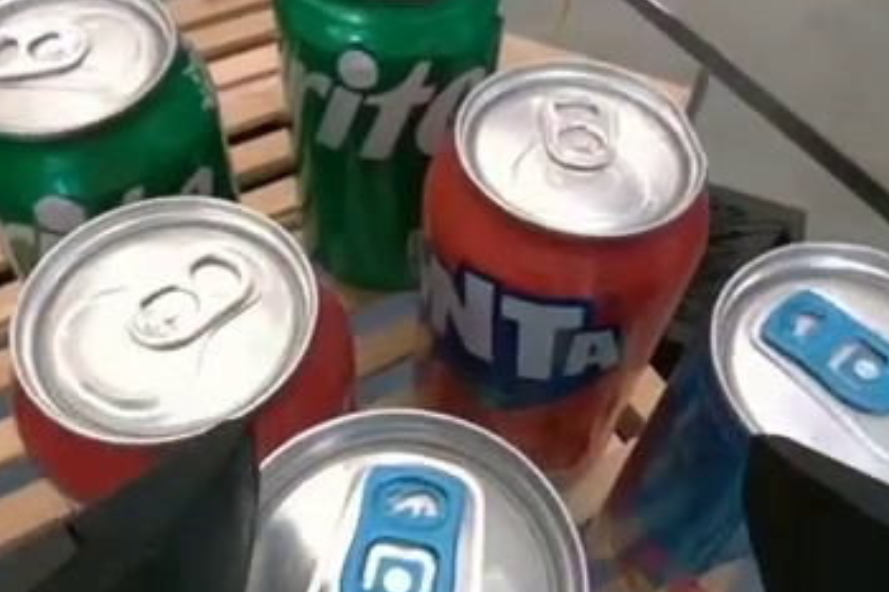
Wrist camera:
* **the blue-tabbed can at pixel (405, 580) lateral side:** left
